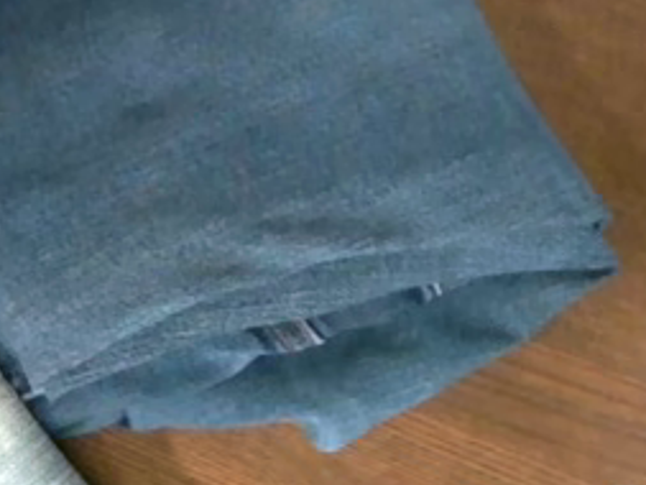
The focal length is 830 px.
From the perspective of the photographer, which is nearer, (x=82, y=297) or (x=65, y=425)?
(x=82, y=297)

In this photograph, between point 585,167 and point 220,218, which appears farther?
point 585,167

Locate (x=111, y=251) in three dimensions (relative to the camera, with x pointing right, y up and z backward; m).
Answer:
(-0.060, -0.002, -0.228)

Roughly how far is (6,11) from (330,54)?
0.101 meters

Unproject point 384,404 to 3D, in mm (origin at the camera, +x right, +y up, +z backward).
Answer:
(18, -52, -270)

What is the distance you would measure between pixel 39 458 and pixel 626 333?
20.5cm

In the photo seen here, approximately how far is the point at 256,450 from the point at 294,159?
0.348ft

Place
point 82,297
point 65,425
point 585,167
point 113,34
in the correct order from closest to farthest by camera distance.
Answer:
point 82,297
point 113,34
point 65,425
point 585,167

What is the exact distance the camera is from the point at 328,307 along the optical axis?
0.240m

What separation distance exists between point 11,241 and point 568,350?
0.193 meters

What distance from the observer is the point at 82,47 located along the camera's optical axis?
24.6 cm

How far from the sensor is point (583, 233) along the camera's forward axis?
10.57 inches

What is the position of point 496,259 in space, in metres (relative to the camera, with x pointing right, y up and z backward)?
(0.051, -0.005, -0.261)

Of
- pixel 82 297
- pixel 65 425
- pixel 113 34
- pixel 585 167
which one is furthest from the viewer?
pixel 585 167

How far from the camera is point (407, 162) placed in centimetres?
24.9

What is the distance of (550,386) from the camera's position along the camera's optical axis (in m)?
0.302

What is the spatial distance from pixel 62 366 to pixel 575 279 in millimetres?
164

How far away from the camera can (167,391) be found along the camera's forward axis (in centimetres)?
26.1

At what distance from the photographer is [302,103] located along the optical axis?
0.251 metres

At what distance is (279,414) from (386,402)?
0.035 m

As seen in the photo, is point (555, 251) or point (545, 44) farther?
point (545, 44)

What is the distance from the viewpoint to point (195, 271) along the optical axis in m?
0.225

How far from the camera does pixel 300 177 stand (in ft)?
0.794
